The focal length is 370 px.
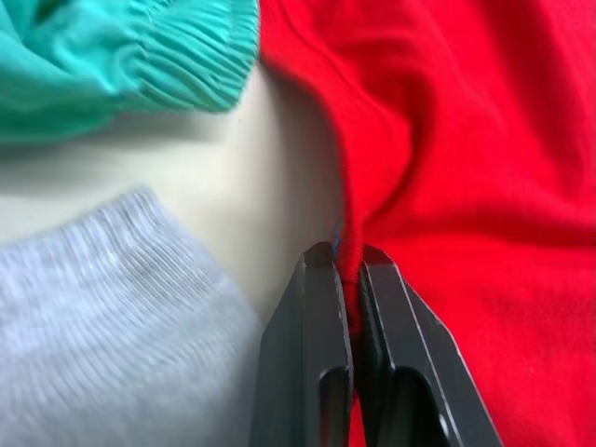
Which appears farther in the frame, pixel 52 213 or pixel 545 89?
pixel 545 89

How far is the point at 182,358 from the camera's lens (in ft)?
0.234

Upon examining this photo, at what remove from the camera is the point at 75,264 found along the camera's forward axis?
0.072 meters

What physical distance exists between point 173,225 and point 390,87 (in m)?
0.075

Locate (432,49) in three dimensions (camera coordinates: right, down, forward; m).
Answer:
(0.042, -0.055, 0.115)

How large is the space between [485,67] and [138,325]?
0.139 metres

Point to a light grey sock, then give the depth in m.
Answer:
(103, 318), 0.070 m

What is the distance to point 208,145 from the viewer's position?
100mm

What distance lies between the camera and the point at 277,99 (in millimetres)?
109

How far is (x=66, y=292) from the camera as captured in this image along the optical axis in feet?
0.228

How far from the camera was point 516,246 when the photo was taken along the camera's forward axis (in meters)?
0.107

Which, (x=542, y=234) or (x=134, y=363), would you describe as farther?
(x=542, y=234)

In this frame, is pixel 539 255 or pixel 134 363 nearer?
pixel 134 363

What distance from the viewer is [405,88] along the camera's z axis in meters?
0.110

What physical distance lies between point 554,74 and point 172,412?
0.157 meters

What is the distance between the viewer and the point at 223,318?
8.1 cm

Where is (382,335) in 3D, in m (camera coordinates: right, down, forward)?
(0.014, 0.019, 0.062)
